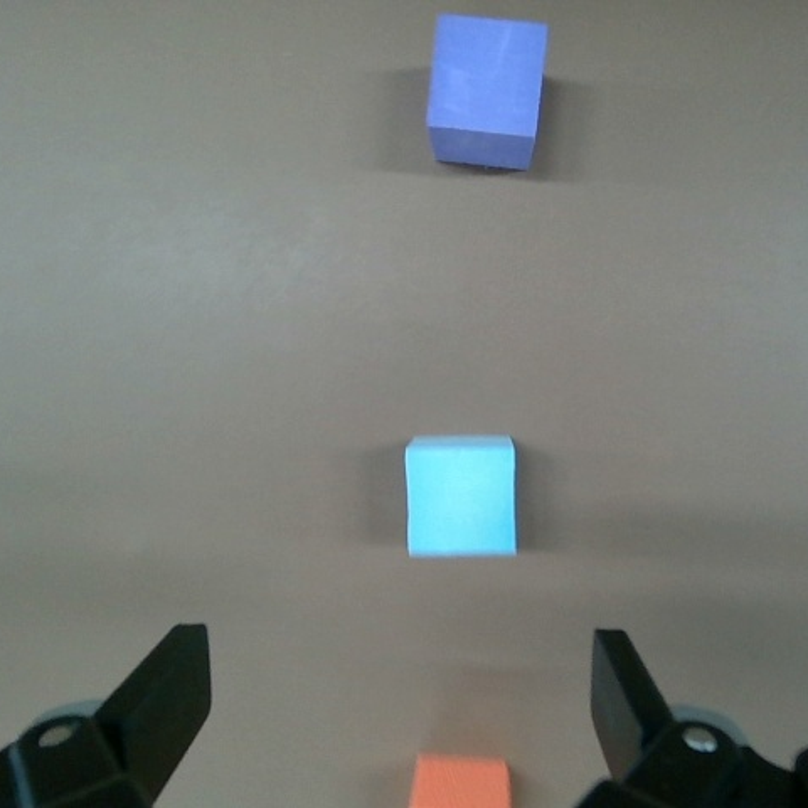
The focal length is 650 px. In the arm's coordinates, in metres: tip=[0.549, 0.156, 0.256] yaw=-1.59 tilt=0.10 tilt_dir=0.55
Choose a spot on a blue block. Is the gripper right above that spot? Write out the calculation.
Blue block: at (462, 495)
Going straight down, the gripper lands at: (446, 501)
Offset right in the picture ≈ 0.008 m
Offset up in the picture ≈ 0.003 m
Picture right, in the arm's axes = (cos(yaw), sin(yaw)) = (cos(-1.59), sin(-1.59)) = (-0.019, -1.000)
Picture up, in the arm's axes = (-sin(yaw), cos(yaw)) = (1.000, -0.019)
Move = offset right × picture right + offset up × picture up = 0.008 × (-0.019, -1.000) + 0.003 × (1.000, -0.019) = (0.003, -0.008) m
Target = tip + move = (0.549, 0.156) + (0.003, -0.008) = (0.552, 0.148) m
Distance to move = √(0.003² + (-0.008)²) = 0.009 m
Lined up (within 0.02 m)? 0.009 < 0.02, so yes
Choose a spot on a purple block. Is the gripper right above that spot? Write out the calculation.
Purple block: at (489, 91)
Going straight down, the gripper lands at: (446, 501)
Offset right in the picture ≈ 0.026 m
Offset up in the picture ≈ 0.223 m
Picture right, in the arm's axes = (cos(yaw), sin(yaw)) = (cos(-1.59), sin(-1.59)) = (-0.019, -1.000)
Picture up, in the arm's axes = (-sin(yaw), cos(yaw)) = (1.000, -0.019)
Move = offset right × picture right + offset up × picture up = 0.026 × (-0.019, -1.000) + 0.223 × (1.000, -0.019) = (0.223, -0.030) m
Target = tip + move = (0.549, 0.156) + (0.223, -0.030) = (0.772, 0.126) m
Distance to move = √(0.223² + (-0.030)²) = 0.225 m
Lined up (within 0.02 m)? 0.225 ≥ 0.02, so no
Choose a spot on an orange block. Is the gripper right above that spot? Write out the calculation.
Orange block: at (462, 781)
Going straight down, the gripper lands at: (446, 501)
Offset right in the picture ≈ 0.006 m
Offset up in the picture ≈ -0.189 m
Picture right, in the arm's axes = (cos(yaw), sin(yaw)) = (cos(-1.59), sin(-1.59)) = (-0.019, -1.000)
Picture up, in the arm's axes = (-sin(yaw), cos(yaw)) = (1.000, -0.019)
Move = offset right × picture right + offset up × picture up = 0.006 × (-0.019, -1.000) + (-0.189) × (1.000, -0.019) = (-0.189, -0.002) m
Target = tip + move = (0.549, 0.156) + (-0.189, -0.002) = (0.360, 0.154) m
Distance to move = √((-0.189)² + (-0.002)²) = 0.189 m
Lined up (within 0.02 m)? 0.189 ≥ 0.02, so no
